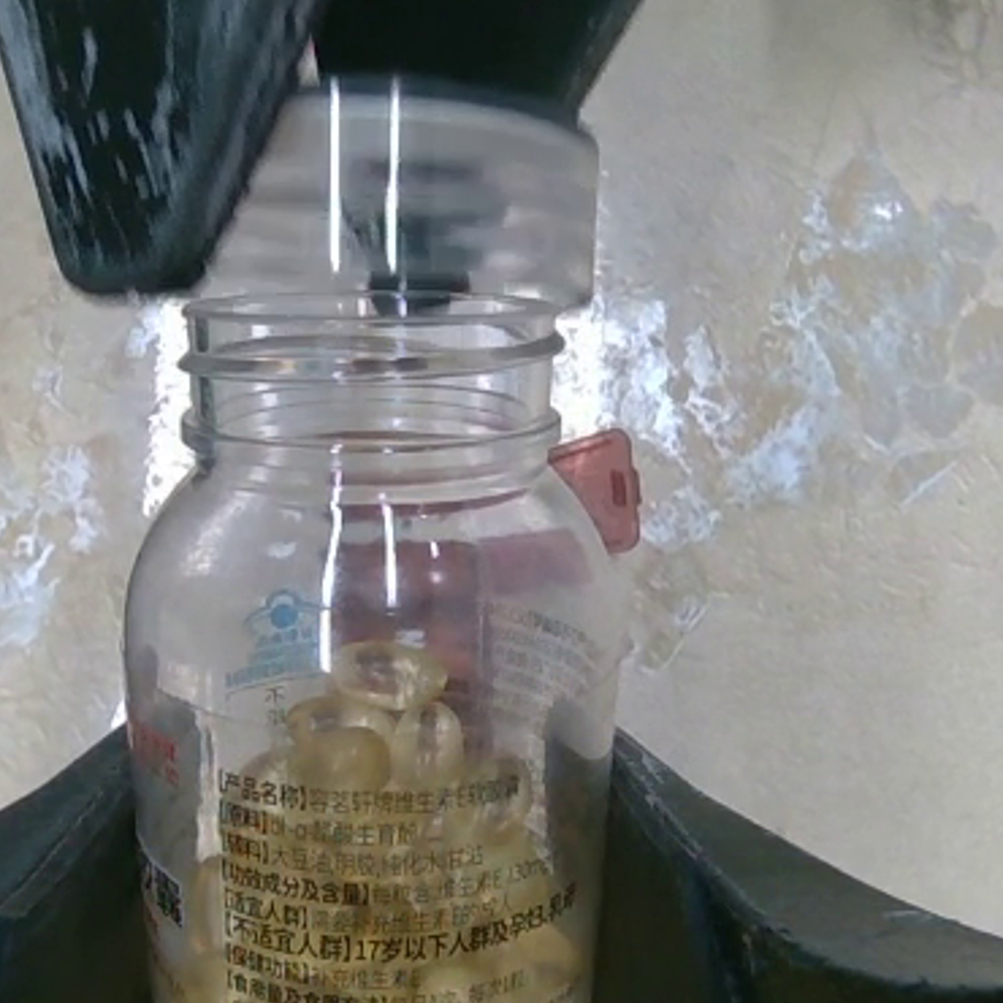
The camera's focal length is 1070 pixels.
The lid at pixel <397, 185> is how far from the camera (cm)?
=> around 8.1 centimeters
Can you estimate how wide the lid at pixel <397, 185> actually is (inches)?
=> around 0.6 inches
